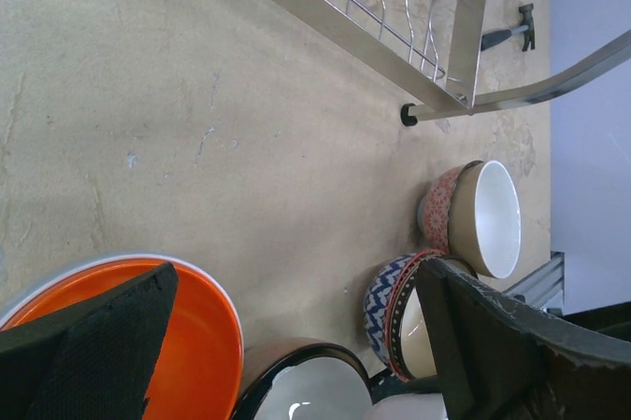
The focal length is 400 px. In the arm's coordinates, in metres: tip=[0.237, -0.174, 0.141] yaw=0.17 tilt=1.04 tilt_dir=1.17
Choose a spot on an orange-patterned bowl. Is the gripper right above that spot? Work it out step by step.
Orange-patterned bowl: at (193, 387)
Spot straight below the gripper: (162, 237)
Gap right in the picture ≈ -0.004 m
Gap up in the picture ≈ -0.074 m
Picture right, in the arm's axes = (cos(yaw), sin(yaw)) = (cos(0.17), sin(0.17)) = (0.986, 0.169)
Picture up, in the arm's axes = (-sin(yaw), cos(yaw)) = (-0.169, 0.986)
Move = gap right × picture right + gap up × picture up = -0.004 × (0.986, 0.169) + (-0.074) × (-0.169, 0.986) = (0.009, -0.074) m
Target = tip + move = (0.237, -0.174) + (0.009, -0.074) = (0.246, -0.248) m
Distance to move = √(0.009² + (-0.074)²) = 0.075 m
Lined up (within 0.02 m)? 0.075 ≥ 0.02, so no
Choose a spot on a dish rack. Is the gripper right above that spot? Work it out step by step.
Dish rack: at (410, 36)
Spot straight below the gripper: (162, 237)
Gap right in the picture ≈ 0.251 m
Gap up in the picture ≈ 0.189 m
Picture right, in the arm's axes = (cos(yaw), sin(yaw)) = (cos(0.17), sin(0.17)) = (0.986, 0.169)
Picture up, in the arm's axes = (-sin(yaw), cos(yaw)) = (-0.169, 0.986)
Move = gap right × picture right + gap up × picture up = 0.251 × (0.986, 0.169) + 0.189 × (-0.169, 0.986) = (0.216, 0.229) m
Target = tip + move = (0.237, -0.174) + (0.216, 0.229) = (0.453, 0.055) m
Distance to move = √(0.216² + 0.229²) = 0.315 m
Lined up (within 0.02 m)? 0.315 ≥ 0.02, so no
